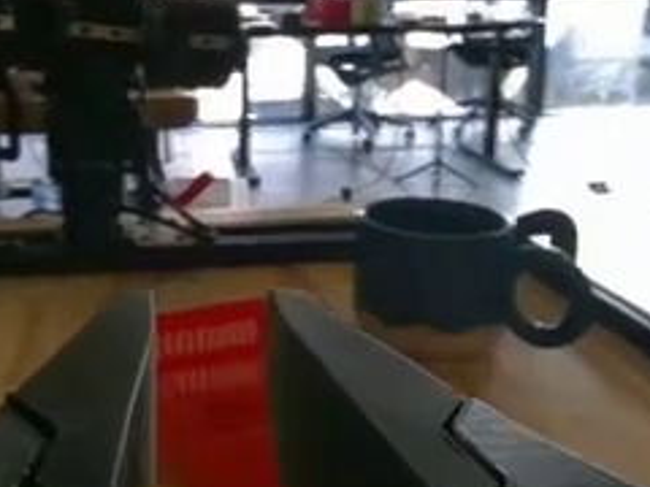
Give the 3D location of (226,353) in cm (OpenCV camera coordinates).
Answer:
(-6.2, 6.6, 53.9)

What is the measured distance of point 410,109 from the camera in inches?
170.59

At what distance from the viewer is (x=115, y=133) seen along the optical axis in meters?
0.706

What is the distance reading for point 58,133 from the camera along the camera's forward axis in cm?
70.1

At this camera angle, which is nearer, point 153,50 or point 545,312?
point 153,50

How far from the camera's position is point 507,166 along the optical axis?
13.919ft

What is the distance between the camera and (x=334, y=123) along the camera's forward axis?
4.307 metres

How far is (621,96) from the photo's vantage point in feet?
15.394

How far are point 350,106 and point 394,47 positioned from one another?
33.7 cm

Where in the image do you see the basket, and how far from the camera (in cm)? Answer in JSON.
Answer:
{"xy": [215, 412], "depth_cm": 51.3}

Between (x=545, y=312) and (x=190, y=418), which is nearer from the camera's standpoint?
(x=190, y=418)

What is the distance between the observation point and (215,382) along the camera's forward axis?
536 mm

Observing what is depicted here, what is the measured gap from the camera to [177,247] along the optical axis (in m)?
0.763

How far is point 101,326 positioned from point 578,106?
4.788m

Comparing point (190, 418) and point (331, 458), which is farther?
point (190, 418)

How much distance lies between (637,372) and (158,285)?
35.2cm

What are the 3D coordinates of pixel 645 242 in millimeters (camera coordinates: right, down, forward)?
(1183, -14, 3670)

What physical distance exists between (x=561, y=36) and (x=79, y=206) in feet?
13.728
